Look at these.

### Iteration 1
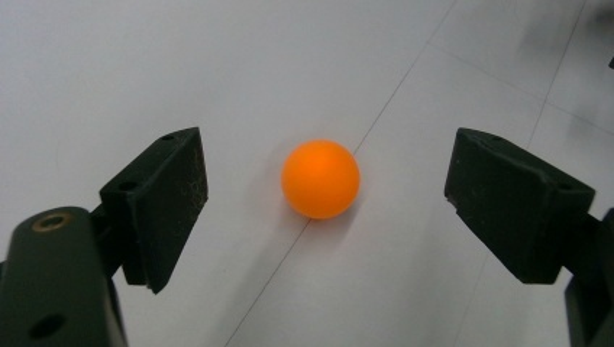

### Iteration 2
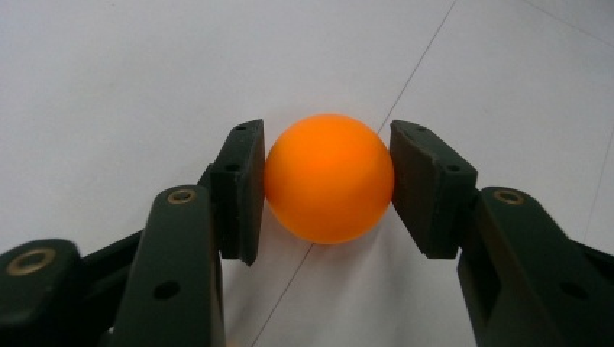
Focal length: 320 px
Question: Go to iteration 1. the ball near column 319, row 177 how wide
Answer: 3.8 cm

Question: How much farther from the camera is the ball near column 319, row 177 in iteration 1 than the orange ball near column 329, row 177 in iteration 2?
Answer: 6.2 cm

